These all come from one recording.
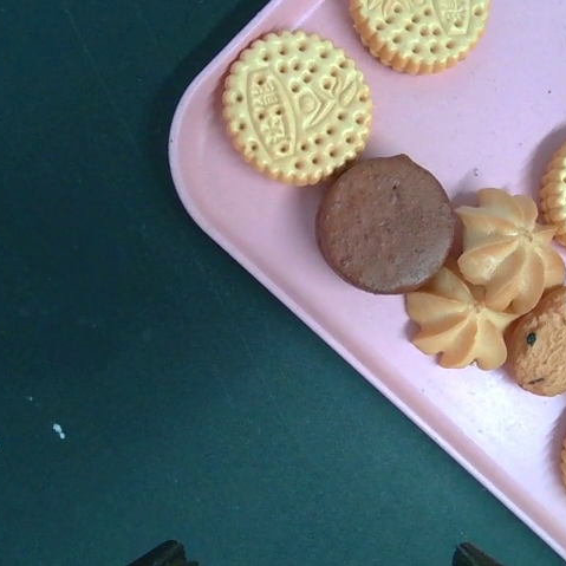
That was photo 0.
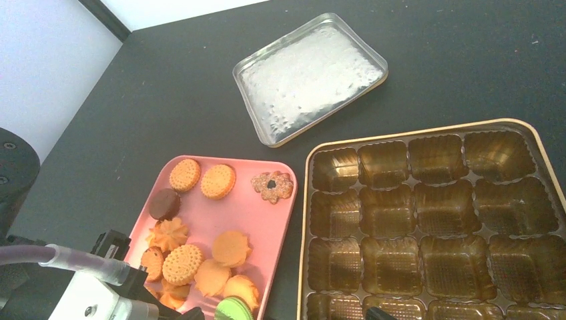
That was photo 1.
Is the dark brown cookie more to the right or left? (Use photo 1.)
left
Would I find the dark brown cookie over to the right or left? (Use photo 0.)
right
